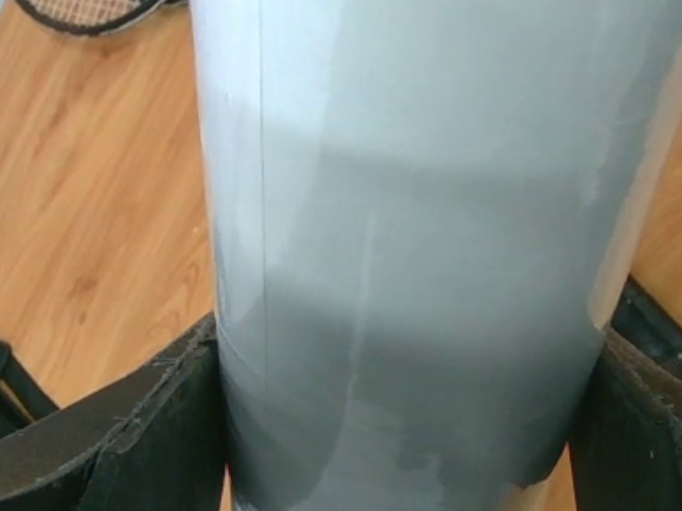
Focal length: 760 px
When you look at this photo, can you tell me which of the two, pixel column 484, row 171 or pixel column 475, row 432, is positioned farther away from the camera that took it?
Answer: Pixel column 475, row 432
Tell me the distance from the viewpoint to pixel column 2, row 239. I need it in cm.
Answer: Around 55.3 centimeters
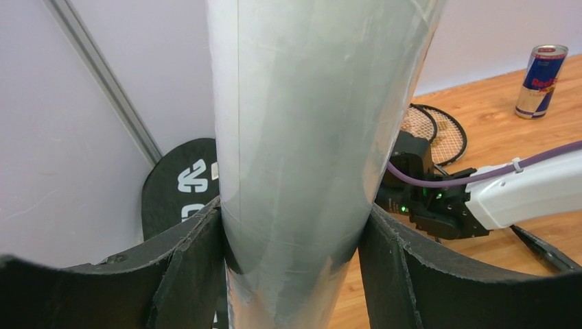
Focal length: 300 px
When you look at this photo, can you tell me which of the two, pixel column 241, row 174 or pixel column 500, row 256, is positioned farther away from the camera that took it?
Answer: Pixel column 500, row 256
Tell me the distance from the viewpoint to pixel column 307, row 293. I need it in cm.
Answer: Around 11.5 centimeters
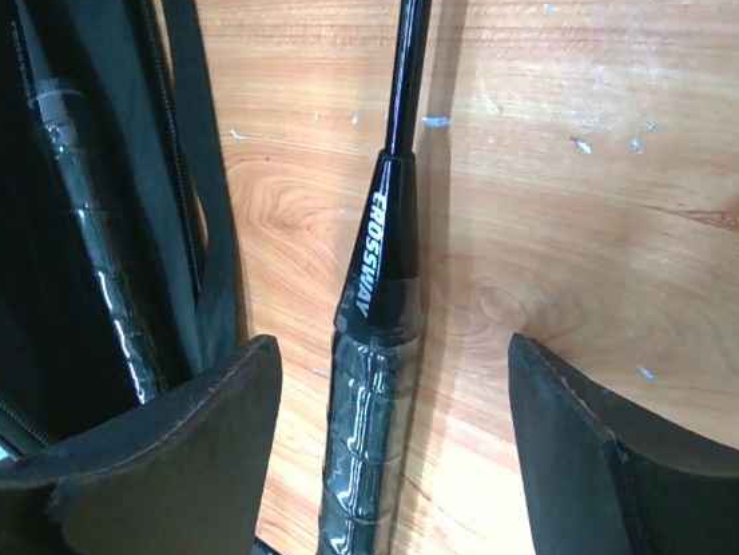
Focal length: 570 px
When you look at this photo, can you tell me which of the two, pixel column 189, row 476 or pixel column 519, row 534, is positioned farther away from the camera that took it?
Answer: Pixel column 519, row 534
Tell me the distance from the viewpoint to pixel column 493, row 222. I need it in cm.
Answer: Around 14.3 centimeters
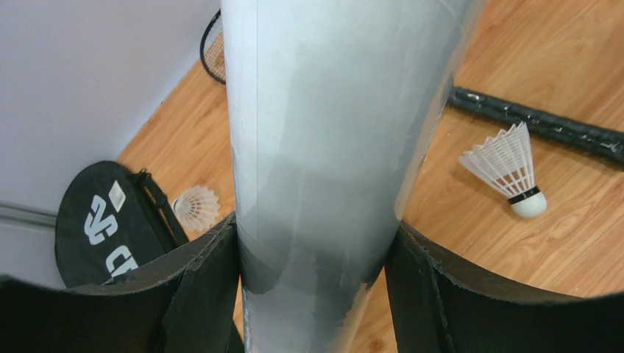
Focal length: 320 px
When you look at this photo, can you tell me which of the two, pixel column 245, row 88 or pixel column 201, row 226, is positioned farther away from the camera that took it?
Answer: Pixel column 201, row 226
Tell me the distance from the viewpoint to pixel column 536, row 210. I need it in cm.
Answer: Around 27.0 centimeters
